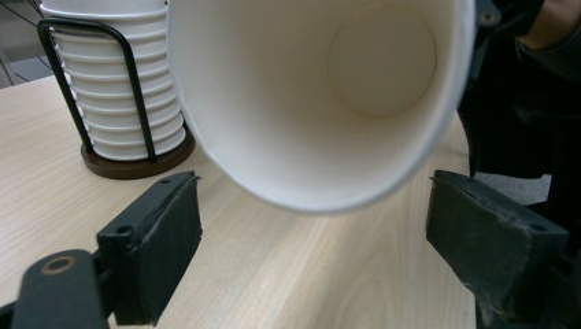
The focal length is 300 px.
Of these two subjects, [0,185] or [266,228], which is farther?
[0,185]

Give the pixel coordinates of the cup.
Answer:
(322, 103)

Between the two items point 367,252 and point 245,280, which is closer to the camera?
point 245,280

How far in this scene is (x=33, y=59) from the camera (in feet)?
5.005

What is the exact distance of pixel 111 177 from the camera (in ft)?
0.875

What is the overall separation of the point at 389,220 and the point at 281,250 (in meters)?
0.096

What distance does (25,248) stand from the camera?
0.669 ft

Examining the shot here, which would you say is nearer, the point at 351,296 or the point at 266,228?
the point at 351,296

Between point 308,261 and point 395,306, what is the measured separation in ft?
0.203

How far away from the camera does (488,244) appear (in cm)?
6.6

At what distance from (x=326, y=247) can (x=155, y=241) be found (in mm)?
167

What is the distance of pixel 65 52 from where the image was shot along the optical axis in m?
0.220

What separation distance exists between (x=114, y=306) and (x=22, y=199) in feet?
0.832

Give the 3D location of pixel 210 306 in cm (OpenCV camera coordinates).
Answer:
(-4.9, 8.6, 17.9)

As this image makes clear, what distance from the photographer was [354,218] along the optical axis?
247 millimetres

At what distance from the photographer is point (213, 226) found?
23.0 cm

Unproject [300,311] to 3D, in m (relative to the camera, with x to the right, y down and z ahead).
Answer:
(0.006, 0.089, 0.180)

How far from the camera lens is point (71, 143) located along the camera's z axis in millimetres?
311
